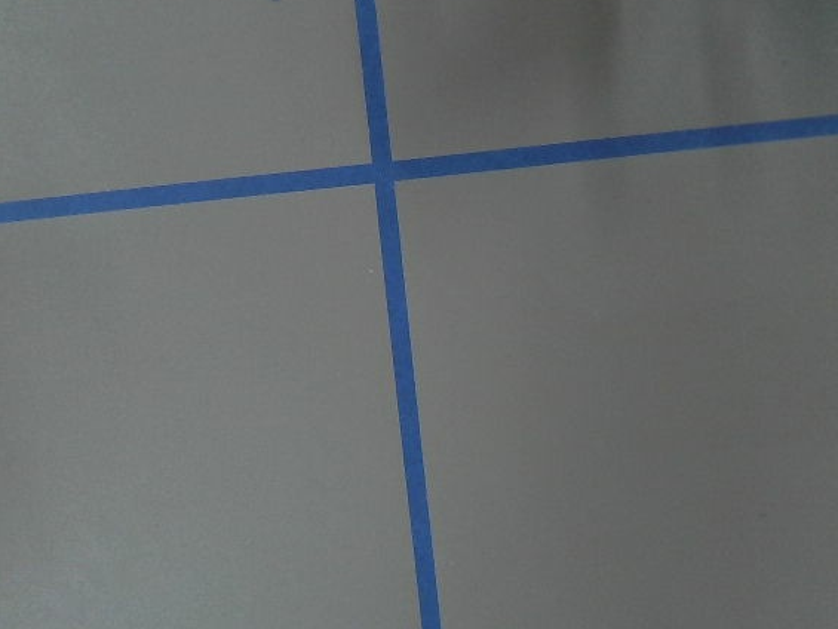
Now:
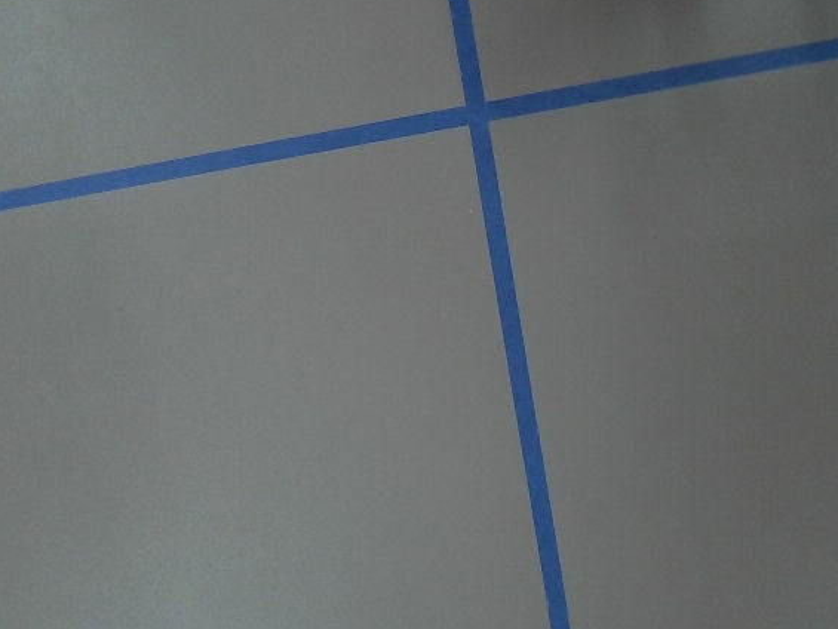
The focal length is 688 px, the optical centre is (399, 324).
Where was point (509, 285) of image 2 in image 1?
[406, 347]
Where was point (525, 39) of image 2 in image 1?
[436, 100]
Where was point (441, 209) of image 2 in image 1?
[341, 267]
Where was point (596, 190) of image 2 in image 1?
[498, 258]
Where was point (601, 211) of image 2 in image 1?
[501, 279]
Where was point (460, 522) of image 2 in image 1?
[344, 582]
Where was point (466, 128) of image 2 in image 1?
[372, 186]
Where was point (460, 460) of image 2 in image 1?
[348, 520]
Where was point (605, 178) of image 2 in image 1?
[507, 247]
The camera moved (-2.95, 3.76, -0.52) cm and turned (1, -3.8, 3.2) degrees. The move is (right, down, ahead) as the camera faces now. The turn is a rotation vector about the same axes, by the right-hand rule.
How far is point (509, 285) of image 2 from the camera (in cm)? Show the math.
Match in image 1: (406, 347)
Lens distortion: small
Corrected for the turn = (406, 347) rotated by (-1, 3.8, -3.2) degrees = (453, 357)
Disparity in y = 357 - 285 = 72 px
Pixels from centre = 357 - 324 = 33 px
Depth = (focal length * move down - pixels from centre * move ahead) / disparity = (688 * 3.76 - 33 * (-0.52)) / 72 = (2586.88 - (-17.16)) / 72 = 2604.04 / 72 = 36.2 cm
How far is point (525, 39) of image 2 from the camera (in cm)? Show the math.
Match in image 1: (436, 100)
Lens distortion: small
Corrected for the turn = (436, 100) rotated by (-1, 3.8, -3.2) degrees = (469, 109)
Disparity in y = 109 - 39 = 70 px
Pixels from centre = 109 - 324 = -215 px
Depth = (focal length * move down - pixels from centre * move ahead) / disparity = (688 * 3.76 - (-215) * (-0.52)) / 70 = (2586.88 - 111.8) / 70 = 2475.08 / 70 = 35.4 cm
